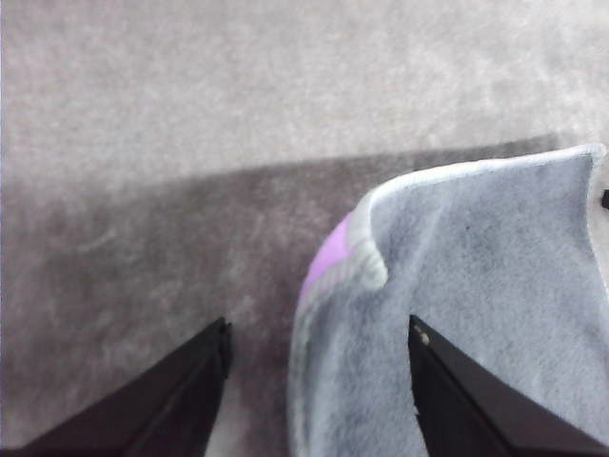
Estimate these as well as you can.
<question>Does the camera see the clothes near (457, 285) at a greater distance than the spot at (373, 424)?
(A) Yes
(B) No</question>
<answer>A</answer>
<question>Does the camera see the spot at (390, 144) at a greater distance than the spot at (528, 281)?
(A) Yes
(B) No</question>
<answer>B</answer>
<question>Does the camera see the spot at (588, 91) at a greater distance than the spot at (465, 116)?
(A) No
(B) Yes</question>
<answer>B</answer>
<question>Does the camera see the spot at (275, 438) at a greater distance than the spot at (412, 427)?
(A) Yes
(B) No</question>
<answer>B</answer>
<question>Estimate the true distance between the spot at (390, 144) and the spot at (528, 281).
(A) 4 in
(B) 3 in</question>
<answer>A</answer>
